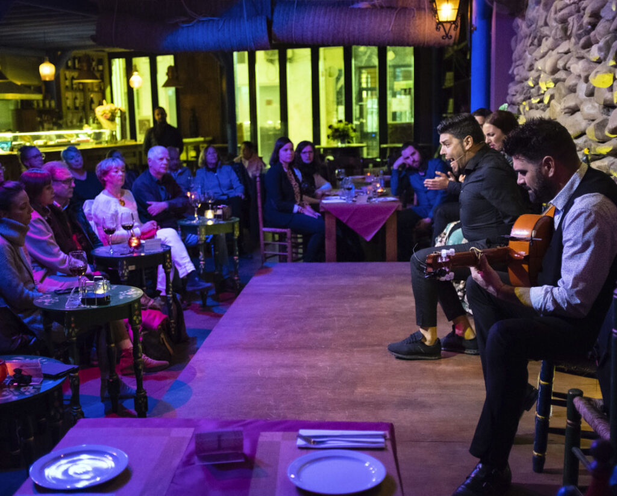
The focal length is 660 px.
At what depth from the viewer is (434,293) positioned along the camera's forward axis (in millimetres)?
3562

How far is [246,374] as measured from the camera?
3402 millimetres

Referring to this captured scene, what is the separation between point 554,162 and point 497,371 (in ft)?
2.58

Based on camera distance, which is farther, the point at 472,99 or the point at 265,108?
the point at 265,108

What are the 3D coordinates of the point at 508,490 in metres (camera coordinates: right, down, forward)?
(0.68, 0.83, 2.26)

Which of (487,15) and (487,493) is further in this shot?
(487,15)

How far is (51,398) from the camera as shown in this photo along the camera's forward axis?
2275mm

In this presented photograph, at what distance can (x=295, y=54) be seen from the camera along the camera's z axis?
13.8 meters

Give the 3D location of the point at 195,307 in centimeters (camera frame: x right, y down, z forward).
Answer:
(-94, 49, 552)

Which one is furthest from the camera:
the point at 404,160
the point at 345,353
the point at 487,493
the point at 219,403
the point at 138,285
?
the point at 404,160

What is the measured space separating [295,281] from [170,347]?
133 cm

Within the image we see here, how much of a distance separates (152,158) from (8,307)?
263 cm

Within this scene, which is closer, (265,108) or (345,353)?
(345,353)

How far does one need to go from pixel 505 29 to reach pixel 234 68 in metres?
7.61

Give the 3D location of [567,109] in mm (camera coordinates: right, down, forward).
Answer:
(1582, -849, 4043)

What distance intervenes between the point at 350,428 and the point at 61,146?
35.6 feet

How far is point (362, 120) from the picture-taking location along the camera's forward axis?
1372 centimetres

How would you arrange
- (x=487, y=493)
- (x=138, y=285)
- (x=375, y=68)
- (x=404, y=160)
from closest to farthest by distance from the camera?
(x=487, y=493) → (x=138, y=285) → (x=404, y=160) → (x=375, y=68)

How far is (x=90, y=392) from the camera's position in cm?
372

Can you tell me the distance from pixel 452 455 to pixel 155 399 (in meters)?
1.69

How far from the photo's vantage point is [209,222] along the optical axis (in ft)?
17.9

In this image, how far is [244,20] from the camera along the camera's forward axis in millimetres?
7727

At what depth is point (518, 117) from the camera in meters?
5.90
